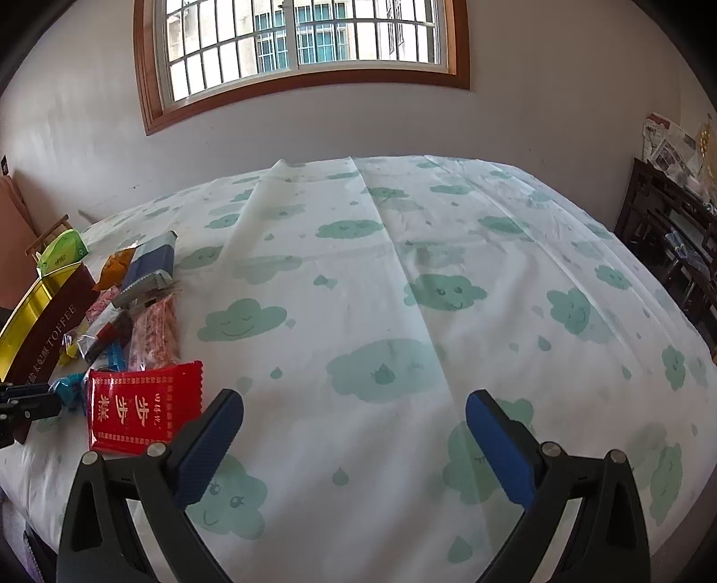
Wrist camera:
- distance from the red packet @ (139, 408) to the cloud-print cloth @ (403, 292) (centimeters): 20
- the spot at (284, 478) to the spot at (336, 411) dist (centimeters): 5
- the spot at (585, 268) depth estimate (centimeters): 22
- nearer the camera, the red packet @ (139, 408) or the cloud-print cloth @ (403, 292): red packet
- the spot at (263, 466) depth value (centimeters): 12
